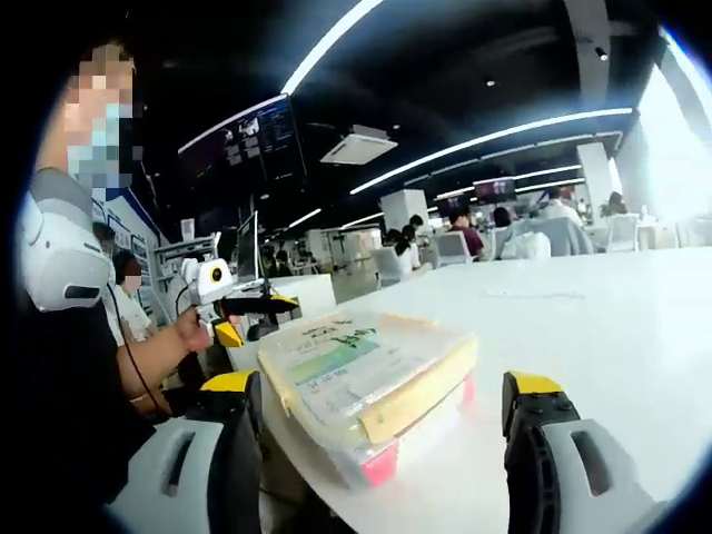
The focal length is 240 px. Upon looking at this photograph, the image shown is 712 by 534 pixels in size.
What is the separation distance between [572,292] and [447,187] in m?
5.507

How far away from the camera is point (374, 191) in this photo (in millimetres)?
5729

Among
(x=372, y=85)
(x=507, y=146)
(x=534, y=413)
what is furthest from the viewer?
(x=507, y=146)

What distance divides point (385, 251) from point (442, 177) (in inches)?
146.09

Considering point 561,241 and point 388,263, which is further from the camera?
point 388,263

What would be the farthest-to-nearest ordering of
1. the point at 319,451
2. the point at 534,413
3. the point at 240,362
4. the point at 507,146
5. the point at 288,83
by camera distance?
the point at 507,146
the point at 288,83
the point at 240,362
the point at 319,451
the point at 534,413

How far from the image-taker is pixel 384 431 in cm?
12.3

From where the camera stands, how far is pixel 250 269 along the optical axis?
77.1 cm

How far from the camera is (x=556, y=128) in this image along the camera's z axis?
2925 mm

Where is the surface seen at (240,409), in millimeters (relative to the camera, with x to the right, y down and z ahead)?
(-54, 54, 69)

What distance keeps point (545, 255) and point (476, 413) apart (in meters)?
1.210

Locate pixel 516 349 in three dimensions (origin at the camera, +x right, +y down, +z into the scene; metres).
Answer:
(0.203, 0.115, 0.292)

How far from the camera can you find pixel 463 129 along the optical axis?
11.050ft

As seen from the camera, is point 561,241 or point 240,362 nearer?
point 240,362

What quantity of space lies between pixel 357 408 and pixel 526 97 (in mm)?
3961

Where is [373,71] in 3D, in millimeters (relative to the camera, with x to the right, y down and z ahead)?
(-66, -2228, 1921)

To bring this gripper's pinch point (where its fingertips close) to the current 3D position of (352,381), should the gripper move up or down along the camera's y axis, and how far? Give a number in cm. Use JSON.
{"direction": "down", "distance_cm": 2.7}

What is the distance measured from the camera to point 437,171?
5292 millimetres

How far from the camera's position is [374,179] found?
516.7cm

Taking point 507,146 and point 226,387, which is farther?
point 507,146

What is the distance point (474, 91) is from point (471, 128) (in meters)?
1.077

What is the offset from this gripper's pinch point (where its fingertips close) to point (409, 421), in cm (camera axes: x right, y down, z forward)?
(1.0, 4.8, 1.1)

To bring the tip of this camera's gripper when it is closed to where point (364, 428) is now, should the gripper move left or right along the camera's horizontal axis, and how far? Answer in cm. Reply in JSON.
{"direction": "left", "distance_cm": 2.0}

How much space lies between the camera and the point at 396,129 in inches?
131.00

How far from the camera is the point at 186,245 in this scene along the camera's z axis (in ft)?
11.248

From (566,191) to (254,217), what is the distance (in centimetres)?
587.9

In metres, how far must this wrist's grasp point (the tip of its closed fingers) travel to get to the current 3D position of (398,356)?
0.064
